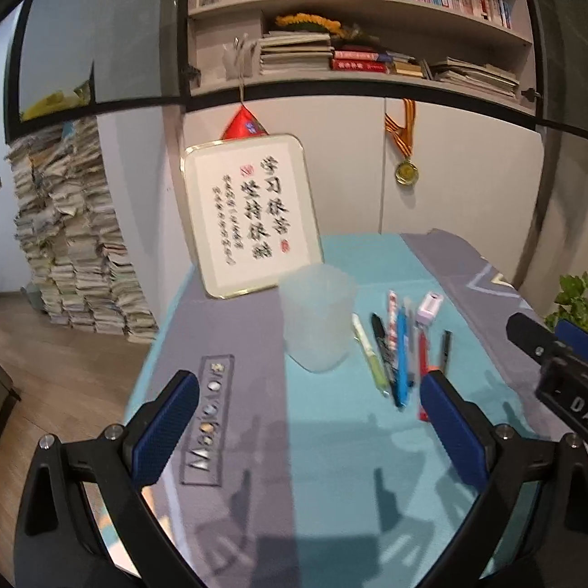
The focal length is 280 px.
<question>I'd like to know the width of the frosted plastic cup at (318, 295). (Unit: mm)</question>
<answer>It measures about 66 millimetres.</answer>
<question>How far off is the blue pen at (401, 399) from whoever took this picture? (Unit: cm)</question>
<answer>25.0 centimetres from the camera.</answer>
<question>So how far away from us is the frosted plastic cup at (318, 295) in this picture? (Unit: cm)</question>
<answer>Looks like 29.4 centimetres.</answer>
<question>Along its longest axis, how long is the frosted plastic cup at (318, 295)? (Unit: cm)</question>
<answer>Roughly 11.6 centimetres.</answer>
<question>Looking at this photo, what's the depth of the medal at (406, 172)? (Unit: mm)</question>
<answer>Depth: 632 millimetres.</answer>
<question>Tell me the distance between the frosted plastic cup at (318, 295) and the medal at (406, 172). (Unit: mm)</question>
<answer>517 millimetres or so.</answer>
